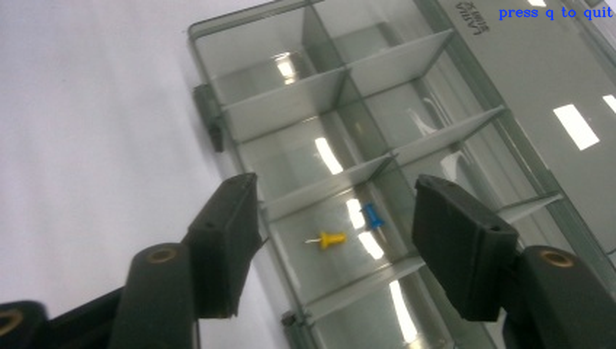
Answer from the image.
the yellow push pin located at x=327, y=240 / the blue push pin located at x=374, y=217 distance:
0.03 m.
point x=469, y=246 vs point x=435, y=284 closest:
Point x=469, y=246.
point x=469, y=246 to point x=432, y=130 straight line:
0.14 m.
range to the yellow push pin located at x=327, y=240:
0.16 m.
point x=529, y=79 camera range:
0.21 m.
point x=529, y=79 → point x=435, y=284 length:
0.15 m.
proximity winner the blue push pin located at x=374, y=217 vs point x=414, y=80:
The blue push pin located at x=374, y=217.
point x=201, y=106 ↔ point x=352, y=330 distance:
0.13 m.
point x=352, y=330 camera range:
0.16 m.
